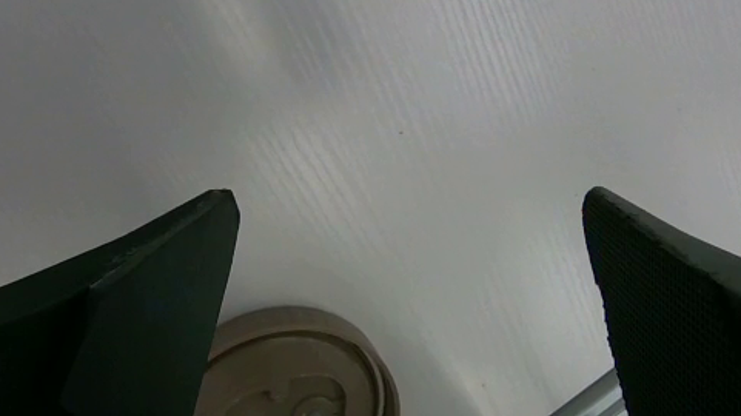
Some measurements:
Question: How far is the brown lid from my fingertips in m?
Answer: 0.185

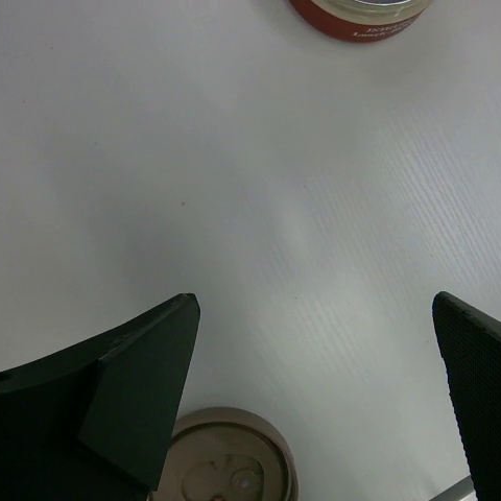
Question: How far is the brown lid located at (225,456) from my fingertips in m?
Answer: 0.207

